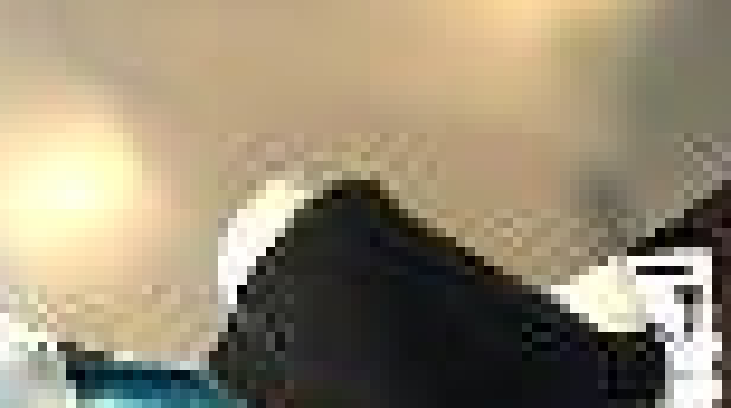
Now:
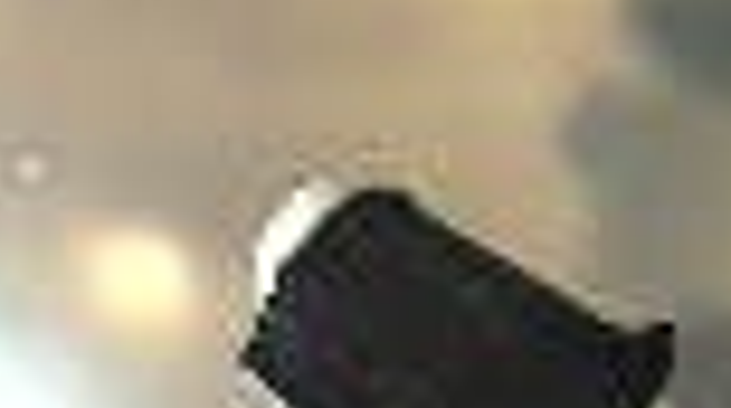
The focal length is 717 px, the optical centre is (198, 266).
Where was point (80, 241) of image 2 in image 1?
[124, 18]
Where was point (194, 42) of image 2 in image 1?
out of view
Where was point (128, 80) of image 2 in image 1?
out of view
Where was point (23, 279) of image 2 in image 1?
[67, 41]
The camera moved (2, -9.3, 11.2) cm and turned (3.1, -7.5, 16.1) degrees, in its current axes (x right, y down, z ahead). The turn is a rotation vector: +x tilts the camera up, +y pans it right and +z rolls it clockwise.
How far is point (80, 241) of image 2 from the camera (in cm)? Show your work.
Same point in image 1: (124, 18)
Lens distortion: too large to triangulate
Estimated depth ≈ 26.4 cm
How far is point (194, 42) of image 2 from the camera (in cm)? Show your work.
Same point in image 1: out of view, so can't triangulate
Estimated depth ≈ 20.6 cm
